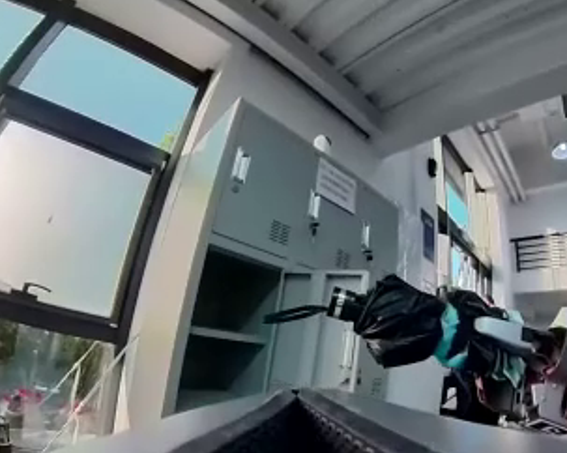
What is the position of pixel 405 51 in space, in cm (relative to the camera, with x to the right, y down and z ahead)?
(77.6, -115.4, 162.8)

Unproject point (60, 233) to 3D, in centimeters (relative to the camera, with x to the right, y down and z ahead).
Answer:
(-98.2, 0.8, 106.6)

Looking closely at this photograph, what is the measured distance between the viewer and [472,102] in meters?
1.55

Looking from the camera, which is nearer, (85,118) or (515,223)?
(85,118)

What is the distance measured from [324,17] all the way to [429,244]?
81.93 inches

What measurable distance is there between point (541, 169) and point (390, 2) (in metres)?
6.18

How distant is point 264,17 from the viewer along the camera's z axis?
1513 millimetres

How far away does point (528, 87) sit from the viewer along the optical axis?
130.1 cm

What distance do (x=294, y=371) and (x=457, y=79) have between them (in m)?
2.04

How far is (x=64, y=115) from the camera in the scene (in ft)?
3.67

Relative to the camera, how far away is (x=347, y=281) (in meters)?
0.72

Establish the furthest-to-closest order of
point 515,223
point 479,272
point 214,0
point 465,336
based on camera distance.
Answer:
point 515,223
point 479,272
point 214,0
point 465,336

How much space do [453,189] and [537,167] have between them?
117.28 inches

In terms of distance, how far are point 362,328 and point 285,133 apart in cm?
77.6

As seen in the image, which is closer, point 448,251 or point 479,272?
point 448,251

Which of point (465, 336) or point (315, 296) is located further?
point (315, 296)

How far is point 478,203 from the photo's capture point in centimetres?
525.5

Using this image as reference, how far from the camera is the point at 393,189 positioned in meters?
2.26

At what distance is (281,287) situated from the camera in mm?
818

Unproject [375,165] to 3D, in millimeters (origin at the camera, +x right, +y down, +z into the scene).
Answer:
(712, -484, 2145)

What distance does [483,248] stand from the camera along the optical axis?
495.6cm

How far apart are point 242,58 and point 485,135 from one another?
506.6cm

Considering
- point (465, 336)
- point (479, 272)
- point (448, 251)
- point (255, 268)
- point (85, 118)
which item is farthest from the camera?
point (479, 272)
